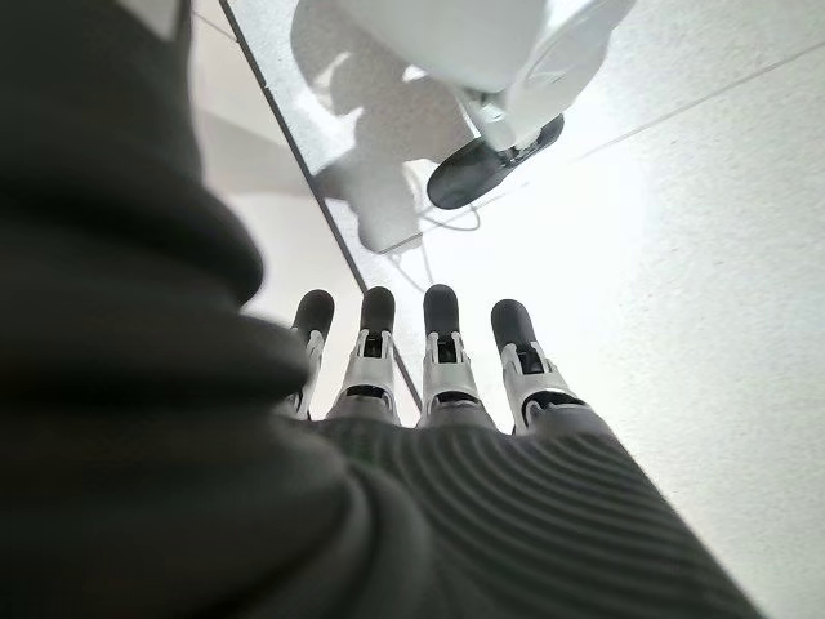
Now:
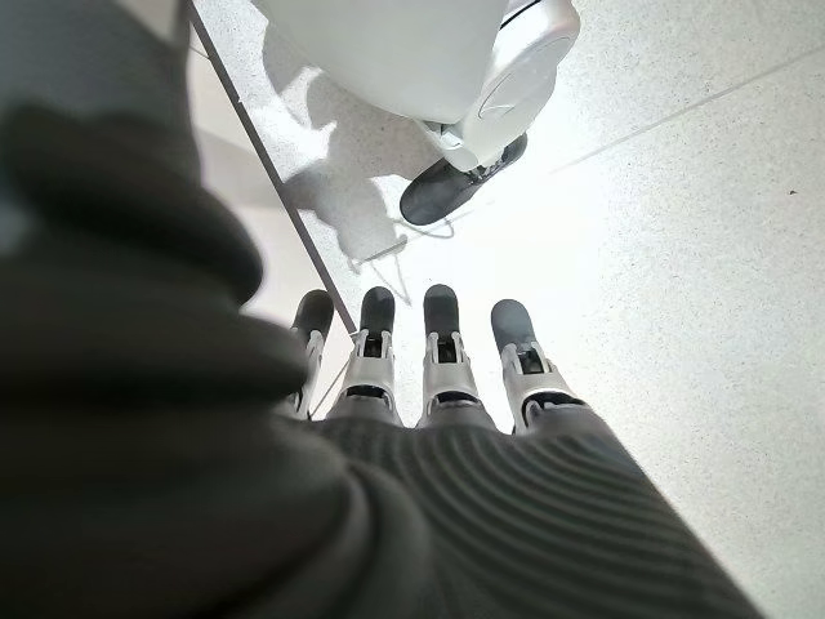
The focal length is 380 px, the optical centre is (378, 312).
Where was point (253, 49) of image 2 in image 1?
[280, 33]
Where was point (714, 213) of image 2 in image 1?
[765, 195]
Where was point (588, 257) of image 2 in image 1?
[626, 242]
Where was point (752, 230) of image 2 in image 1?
[805, 213]
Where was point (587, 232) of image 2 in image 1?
[626, 216]
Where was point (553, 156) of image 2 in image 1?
[591, 136]
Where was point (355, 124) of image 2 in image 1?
[382, 107]
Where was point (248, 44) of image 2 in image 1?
[275, 27]
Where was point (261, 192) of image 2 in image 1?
[290, 181]
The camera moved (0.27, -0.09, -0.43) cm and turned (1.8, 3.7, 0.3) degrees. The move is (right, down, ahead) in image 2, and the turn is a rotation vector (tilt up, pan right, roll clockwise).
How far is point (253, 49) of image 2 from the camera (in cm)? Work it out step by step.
Match in image 1: (280, 33)
Lens distortion: small
Corrected for the turn = (280, 33) rotated by (-1.8, -3.7, -0.3) degrees = (254, 47)
Disparity in y = 47 - 49 = -2 px, too small to triangulate
Depth ≈ 49.0 cm
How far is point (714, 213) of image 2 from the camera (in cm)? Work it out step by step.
Match in image 1: (765, 195)
Lens distortion: too large to triangulate
Depth ≈ 45.8 cm
